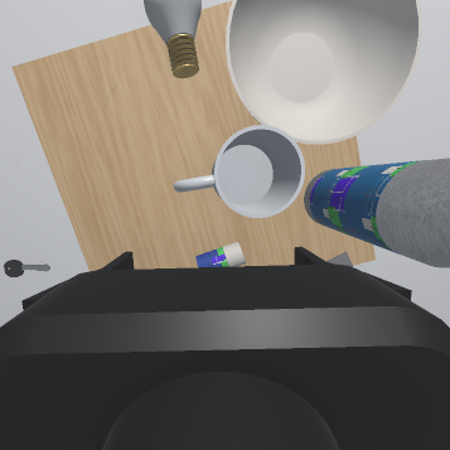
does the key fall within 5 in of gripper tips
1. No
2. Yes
1
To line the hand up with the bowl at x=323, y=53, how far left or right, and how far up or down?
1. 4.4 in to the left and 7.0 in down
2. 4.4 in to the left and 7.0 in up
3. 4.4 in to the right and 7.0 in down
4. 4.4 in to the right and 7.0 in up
4
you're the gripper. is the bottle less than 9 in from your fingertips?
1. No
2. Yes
2
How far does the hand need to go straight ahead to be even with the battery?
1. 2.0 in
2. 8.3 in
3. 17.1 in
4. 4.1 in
4
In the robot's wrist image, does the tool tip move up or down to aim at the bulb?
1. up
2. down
1
